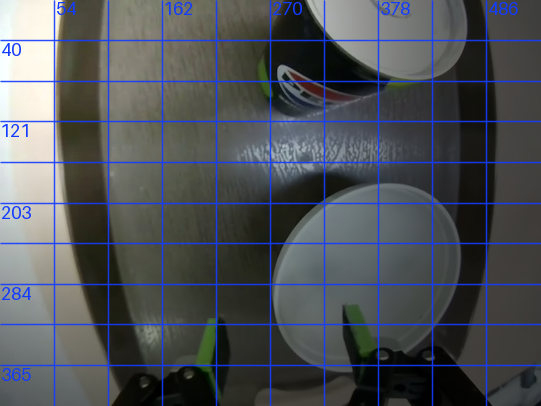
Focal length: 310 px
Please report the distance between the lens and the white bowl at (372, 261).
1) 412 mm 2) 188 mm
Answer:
2)
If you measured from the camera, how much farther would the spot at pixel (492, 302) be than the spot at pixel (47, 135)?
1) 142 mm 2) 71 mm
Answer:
1)
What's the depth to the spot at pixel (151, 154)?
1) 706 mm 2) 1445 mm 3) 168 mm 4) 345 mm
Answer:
3)
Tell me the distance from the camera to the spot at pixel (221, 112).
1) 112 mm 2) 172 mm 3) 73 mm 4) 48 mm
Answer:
2)
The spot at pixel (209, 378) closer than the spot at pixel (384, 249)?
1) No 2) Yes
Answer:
2)
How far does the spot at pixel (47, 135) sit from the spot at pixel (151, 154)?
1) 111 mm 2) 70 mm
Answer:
2)
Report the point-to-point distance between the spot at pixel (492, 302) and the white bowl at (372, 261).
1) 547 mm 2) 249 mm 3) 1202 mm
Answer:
2)
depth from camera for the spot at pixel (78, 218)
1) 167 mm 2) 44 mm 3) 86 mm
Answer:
1)
